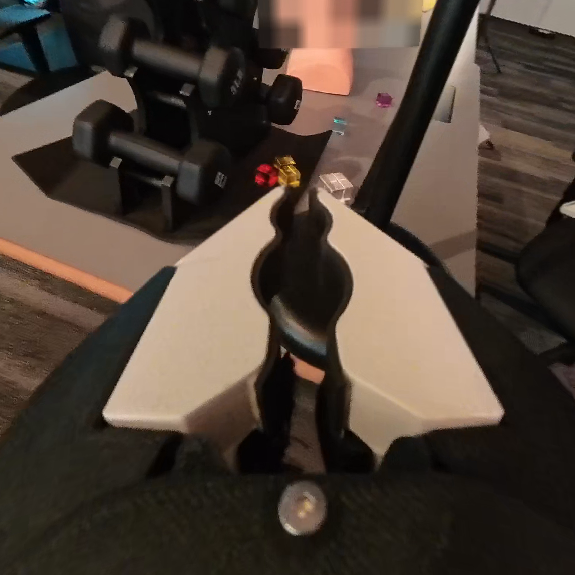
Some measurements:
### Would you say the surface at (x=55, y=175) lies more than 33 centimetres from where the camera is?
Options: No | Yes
Yes

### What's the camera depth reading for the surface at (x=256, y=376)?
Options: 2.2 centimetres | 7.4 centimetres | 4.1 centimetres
7.4 centimetres

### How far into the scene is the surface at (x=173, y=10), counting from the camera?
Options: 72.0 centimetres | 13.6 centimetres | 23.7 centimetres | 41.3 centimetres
41.3 centimetres

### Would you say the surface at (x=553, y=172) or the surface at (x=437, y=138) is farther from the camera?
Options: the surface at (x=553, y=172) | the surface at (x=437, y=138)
the surface at (x=553, y=172)

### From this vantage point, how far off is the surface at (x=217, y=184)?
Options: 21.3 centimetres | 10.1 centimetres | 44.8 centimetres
44.8 centimetres

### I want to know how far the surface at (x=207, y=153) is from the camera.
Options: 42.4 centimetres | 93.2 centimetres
42.4 centimetres

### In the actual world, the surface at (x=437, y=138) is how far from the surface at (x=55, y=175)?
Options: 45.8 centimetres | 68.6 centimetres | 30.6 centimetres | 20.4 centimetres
68.6 centimetres

